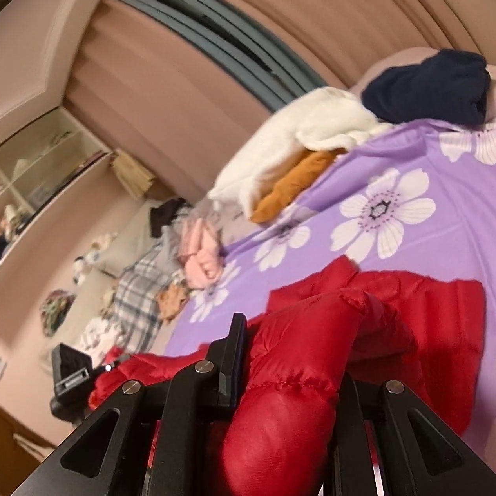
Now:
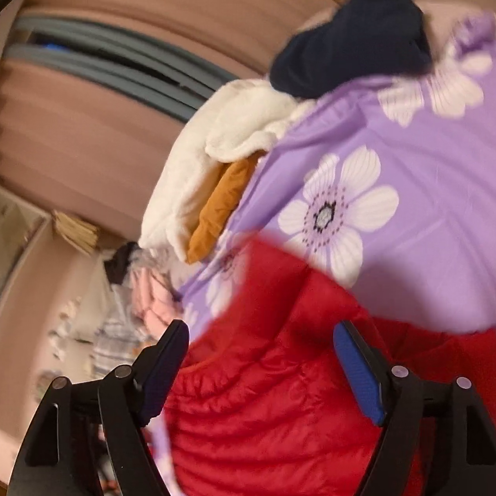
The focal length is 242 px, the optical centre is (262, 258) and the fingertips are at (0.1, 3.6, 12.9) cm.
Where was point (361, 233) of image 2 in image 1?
[404, 224]
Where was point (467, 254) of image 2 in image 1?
[471, 245]
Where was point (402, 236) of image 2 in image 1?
[432, 230]
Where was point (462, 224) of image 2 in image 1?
[472, 229]
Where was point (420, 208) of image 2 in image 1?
[448, 215]
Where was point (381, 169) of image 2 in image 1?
[428, 186]
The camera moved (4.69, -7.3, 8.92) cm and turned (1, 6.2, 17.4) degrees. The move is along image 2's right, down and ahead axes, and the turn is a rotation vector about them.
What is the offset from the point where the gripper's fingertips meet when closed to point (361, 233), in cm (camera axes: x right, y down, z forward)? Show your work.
Match in image 1: (404, 224)
Lens distortion: too large to triangulate
Depth ~ 23.5 cm
Right of the camera ~ 10.2 cm
Down from the camera ~ -2.6 cm
Offset = (right, down, depth) - fingertips = (10.2, -2.6, 23.5) - (0.1, 3.6, 12.9) = (10.1, -6.2, 10.6) cm
Between the fingers? no
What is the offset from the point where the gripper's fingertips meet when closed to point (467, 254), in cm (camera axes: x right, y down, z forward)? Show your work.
Match in image 1: (471, 245)
Lens distortion: too large to triangulate
Depth ~ 12.9 cm
Right of the camera ~ 14.9 cm
Down from the camera ~ -0.3 cm
Offset = (right, down, depth) - fingertips = (14.9, -0.3, 12.9) - (0.1, 3.6, 12.9) = (14.8, -3.9, 0.0) cm
Between the fingers? no
